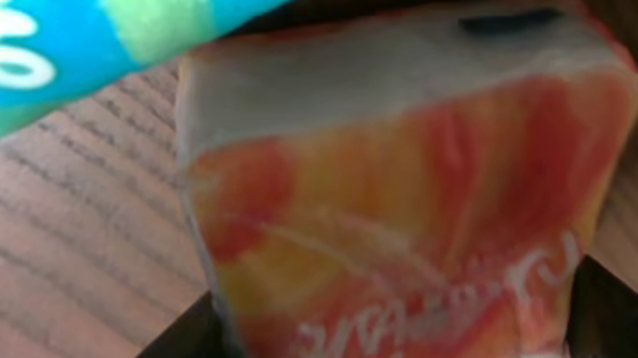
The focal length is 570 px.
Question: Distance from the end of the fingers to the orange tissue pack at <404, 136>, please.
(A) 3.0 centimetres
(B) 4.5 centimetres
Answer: (B) 4.5 centimetres

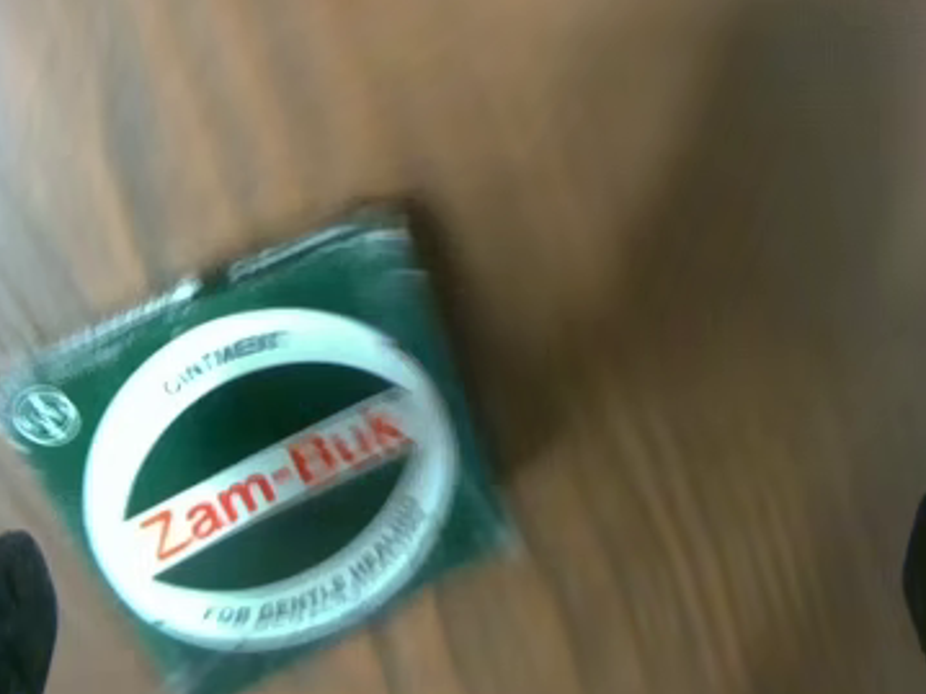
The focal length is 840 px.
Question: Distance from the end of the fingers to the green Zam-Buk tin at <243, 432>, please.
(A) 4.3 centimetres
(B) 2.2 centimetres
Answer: (A) 4.3 centimetres

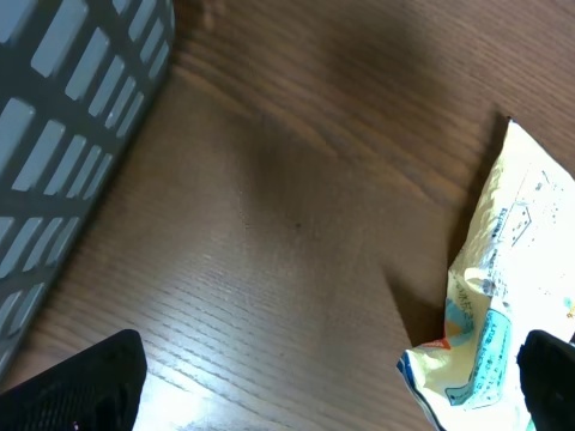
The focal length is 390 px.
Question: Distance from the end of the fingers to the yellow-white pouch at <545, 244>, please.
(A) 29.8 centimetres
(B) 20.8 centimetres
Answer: (B) 20.8 centimetres

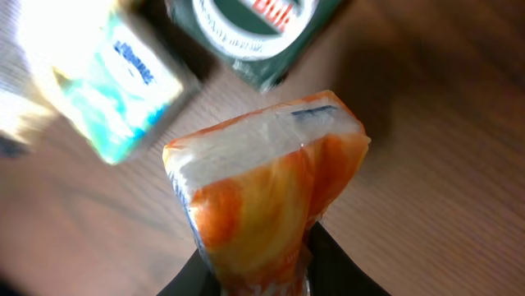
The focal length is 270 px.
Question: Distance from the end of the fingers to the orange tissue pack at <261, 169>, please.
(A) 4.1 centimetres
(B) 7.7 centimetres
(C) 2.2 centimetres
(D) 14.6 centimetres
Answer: (A) 4.1 centimetres

